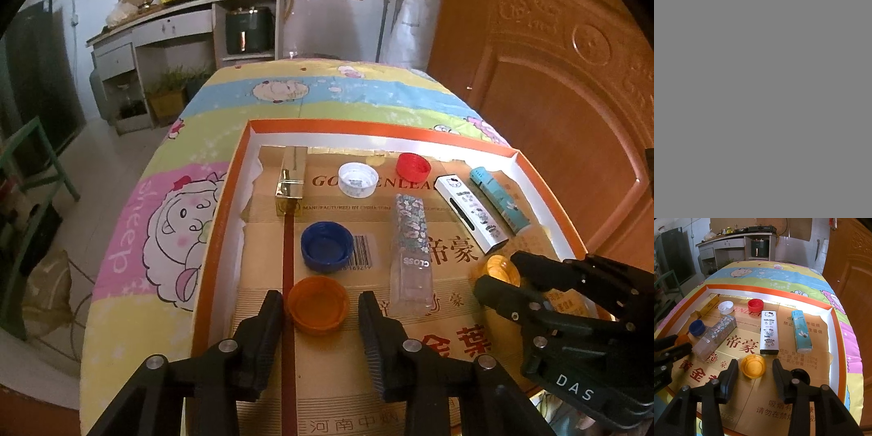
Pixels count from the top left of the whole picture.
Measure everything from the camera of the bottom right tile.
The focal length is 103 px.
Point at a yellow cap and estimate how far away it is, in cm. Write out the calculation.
Location: (753, 367)
Edges: (740, 366), (766, 366)
Size in the image = 766 - 740 = 26 px
Physical size ≈ 3.1 cm
Depth = focal length · physical size / size in the image = 103 · 3.1 / 26 = 12.3 cm
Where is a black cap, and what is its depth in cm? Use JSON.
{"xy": [800, 375], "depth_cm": 11.0}
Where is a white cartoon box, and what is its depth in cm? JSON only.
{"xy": [769, 332], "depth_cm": 14.7}
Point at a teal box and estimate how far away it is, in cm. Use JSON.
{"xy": [801, 332], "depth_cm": 14.6}
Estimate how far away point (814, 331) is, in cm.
16.0
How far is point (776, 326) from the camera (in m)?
0.153
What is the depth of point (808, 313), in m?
0.186
